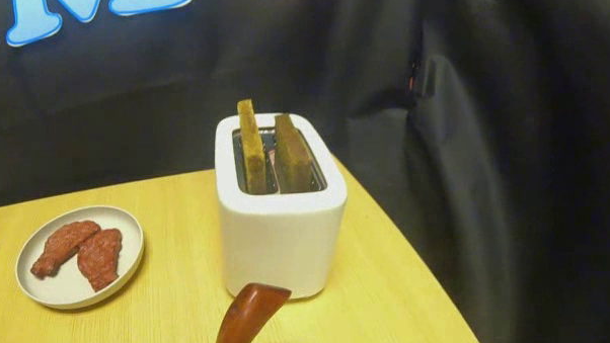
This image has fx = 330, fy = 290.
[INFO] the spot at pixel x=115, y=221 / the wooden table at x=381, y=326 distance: 0.412 m
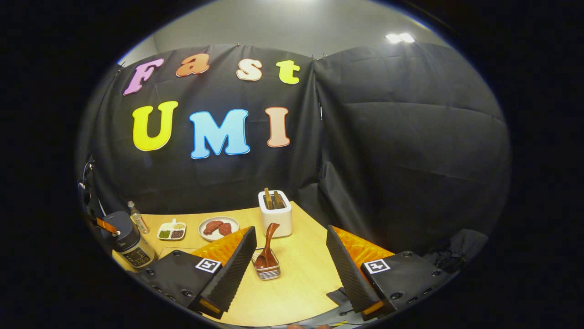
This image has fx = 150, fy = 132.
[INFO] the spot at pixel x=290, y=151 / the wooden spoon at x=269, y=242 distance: 0.770 m
